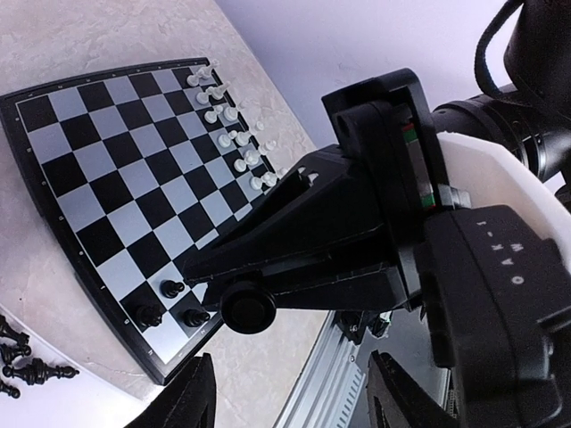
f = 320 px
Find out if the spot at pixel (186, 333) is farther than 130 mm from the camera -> yes
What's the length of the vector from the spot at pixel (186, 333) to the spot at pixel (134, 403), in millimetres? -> My estimate is 79 mm.
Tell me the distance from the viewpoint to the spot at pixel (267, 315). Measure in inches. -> That's 3.8 in.
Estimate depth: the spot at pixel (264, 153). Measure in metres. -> The depth is 0.405 m.
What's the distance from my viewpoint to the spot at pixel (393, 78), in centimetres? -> I'd say 8.7 cm.
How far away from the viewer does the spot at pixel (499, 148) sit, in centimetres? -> Looks like 7.0 cm.
